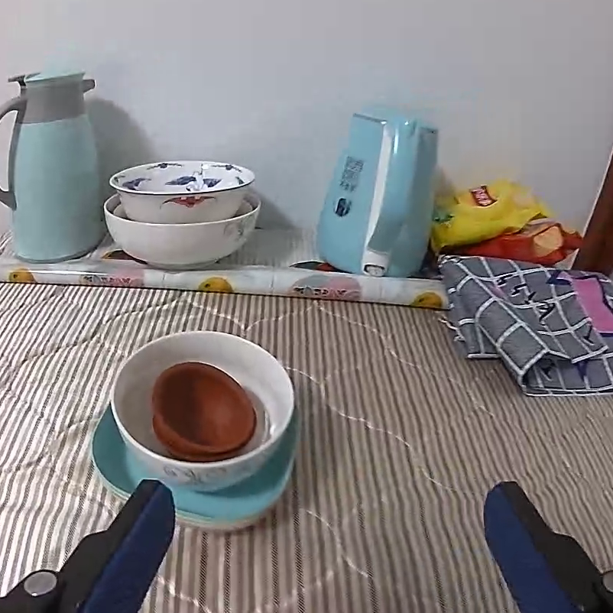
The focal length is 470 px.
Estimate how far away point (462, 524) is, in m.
0.335
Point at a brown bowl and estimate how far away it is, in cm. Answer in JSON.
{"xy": [203, 412], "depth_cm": 31.3}
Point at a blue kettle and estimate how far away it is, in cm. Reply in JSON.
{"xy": [373, 229], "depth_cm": 51.5}
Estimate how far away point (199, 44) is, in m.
0.496
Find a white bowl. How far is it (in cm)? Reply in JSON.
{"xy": [262, 377], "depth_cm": 33.4}
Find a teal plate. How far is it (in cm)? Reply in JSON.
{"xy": [228, 508], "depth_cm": 27.5}
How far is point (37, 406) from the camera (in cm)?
35.1
